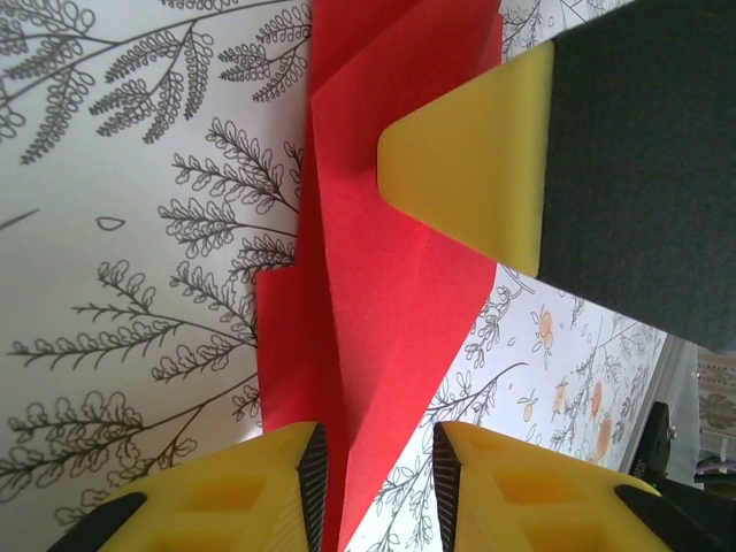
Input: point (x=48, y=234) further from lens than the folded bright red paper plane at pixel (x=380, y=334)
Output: no
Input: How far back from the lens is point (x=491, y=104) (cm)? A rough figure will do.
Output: Depth: 7 cm.
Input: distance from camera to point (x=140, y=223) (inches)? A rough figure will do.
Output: Maybe 3 in.
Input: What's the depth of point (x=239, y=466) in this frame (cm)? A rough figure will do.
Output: Maybe 7 cm.
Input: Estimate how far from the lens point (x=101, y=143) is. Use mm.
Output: 75 mm or so.
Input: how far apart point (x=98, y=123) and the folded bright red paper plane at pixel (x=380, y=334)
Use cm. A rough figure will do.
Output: It comes to 8 cm.
